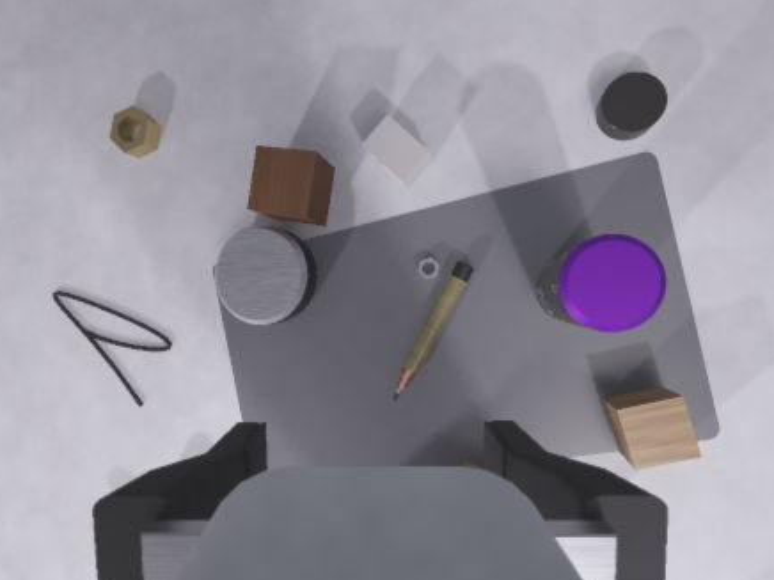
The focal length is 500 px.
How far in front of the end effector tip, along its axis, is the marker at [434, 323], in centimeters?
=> 24.4 centimeters.
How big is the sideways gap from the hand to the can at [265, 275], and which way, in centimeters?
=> Probably 9.0 centimeters to the left.
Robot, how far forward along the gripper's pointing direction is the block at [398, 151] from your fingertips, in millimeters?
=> I'd say 246 millimeters.
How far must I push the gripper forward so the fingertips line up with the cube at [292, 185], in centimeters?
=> Around 24.1 centimeters to go.
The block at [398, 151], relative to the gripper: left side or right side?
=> Right, as far as I can tell.
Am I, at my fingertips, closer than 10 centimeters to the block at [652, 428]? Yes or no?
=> no
